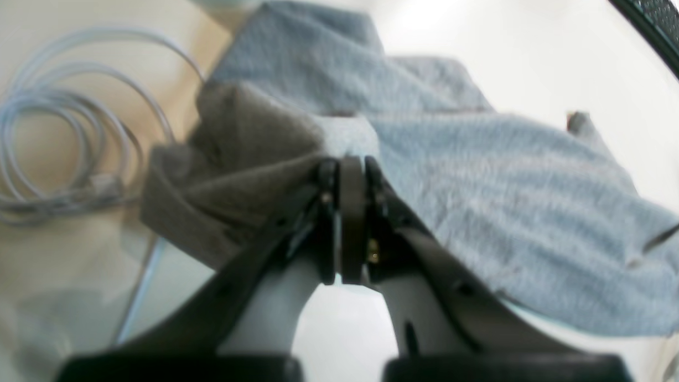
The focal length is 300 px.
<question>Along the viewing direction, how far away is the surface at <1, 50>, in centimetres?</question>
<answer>Approximately 22.0 cm.</answer>
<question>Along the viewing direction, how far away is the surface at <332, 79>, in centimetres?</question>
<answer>Approximately 23.0 cm.</answer>
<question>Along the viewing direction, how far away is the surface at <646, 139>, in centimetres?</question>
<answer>Approximately 34.9 cm.</answer>
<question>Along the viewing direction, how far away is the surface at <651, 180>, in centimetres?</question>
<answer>Approximately 33.8 cm.</answer>
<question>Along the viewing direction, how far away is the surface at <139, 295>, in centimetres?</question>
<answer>Approximately 21.3 cm.</answer>
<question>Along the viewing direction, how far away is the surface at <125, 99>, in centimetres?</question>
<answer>Approximately 23.2 cm.</answer>
